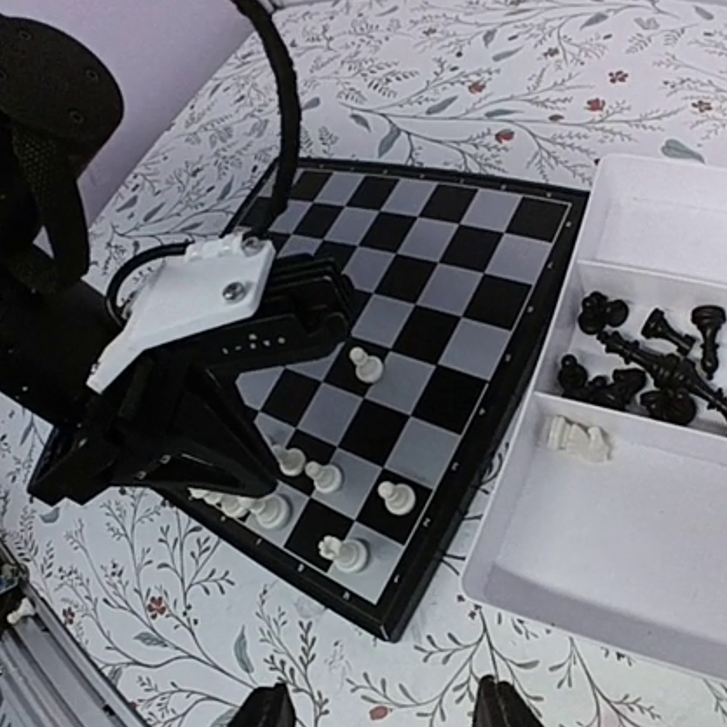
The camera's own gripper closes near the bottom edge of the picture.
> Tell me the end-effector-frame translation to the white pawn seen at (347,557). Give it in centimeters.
Go 1.3 cm to the left, 10.0 cm down and 16.4 cm forward.
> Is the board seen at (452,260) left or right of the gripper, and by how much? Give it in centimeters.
Best guess: 4.8 cm to the right.
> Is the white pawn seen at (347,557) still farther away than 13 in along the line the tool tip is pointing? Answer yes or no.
No
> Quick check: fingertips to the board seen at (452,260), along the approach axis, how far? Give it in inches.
The board seen at (452,260) is 11.5 in ahead.
